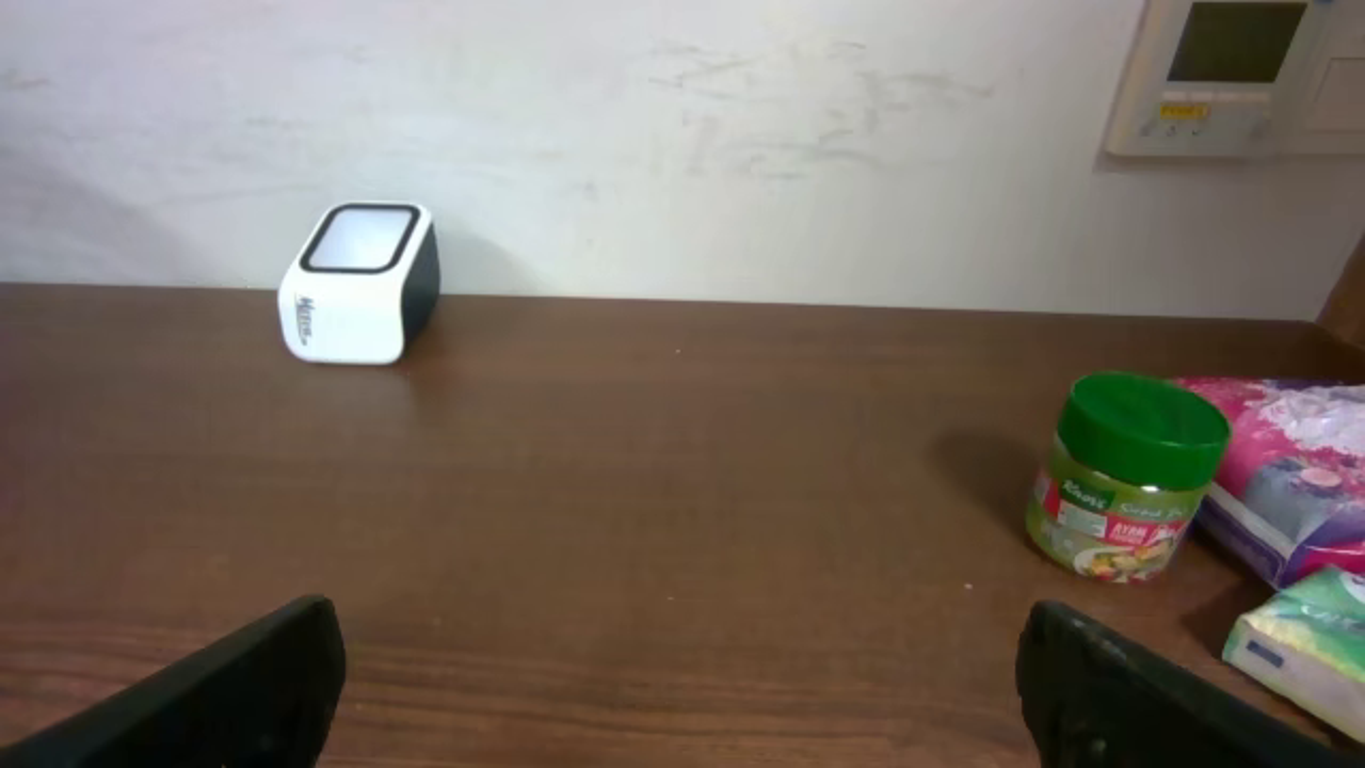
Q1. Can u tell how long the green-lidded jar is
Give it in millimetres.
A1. about 99 mm

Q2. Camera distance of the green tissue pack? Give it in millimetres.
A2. about 271 mm

